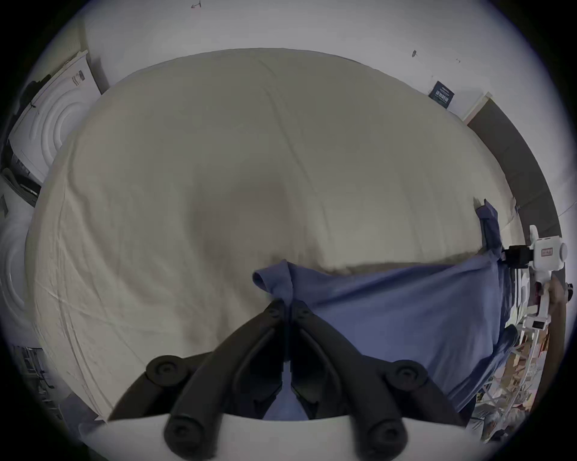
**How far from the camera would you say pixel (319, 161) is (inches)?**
Approximately 7.2 in

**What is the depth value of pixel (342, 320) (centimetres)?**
Approximately 14.7 cm

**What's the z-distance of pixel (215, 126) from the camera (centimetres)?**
Approximately 18.5 cm

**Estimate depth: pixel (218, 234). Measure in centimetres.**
Approximately 14.3 cm

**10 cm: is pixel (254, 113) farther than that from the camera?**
Yes

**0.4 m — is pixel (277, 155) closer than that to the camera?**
Yes

